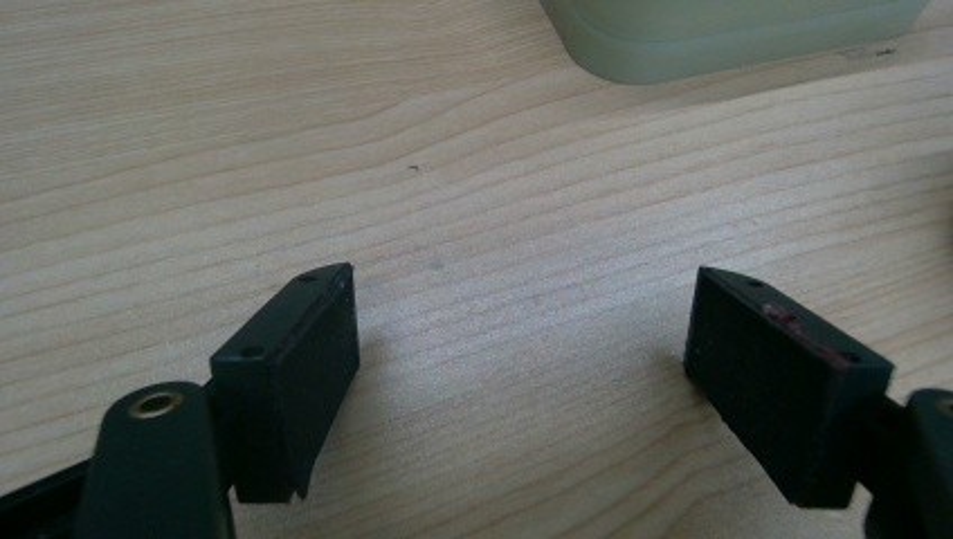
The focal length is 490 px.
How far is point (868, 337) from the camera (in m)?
0.108
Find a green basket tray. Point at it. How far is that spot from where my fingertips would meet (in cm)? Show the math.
Where the fingertips would meet: pixel (518, 302), depth ≈ 11.4 cm
Green basket tray: pixel (729, 34), depth ≈ 13.7 cm
Ahead = object depth - fingertip depth = 13.7 - 11.4 = 2.3 cm
Right of the fingertips ≈ 6.2 cm
Down from the fingertips ≈ -7.4 cm
Straight-line distance = √(ahead² + right² + down²) = √(2.3² + 6.2² + (-7.4)²) = 9.9 cm
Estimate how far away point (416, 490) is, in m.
0.093
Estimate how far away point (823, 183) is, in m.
0.129
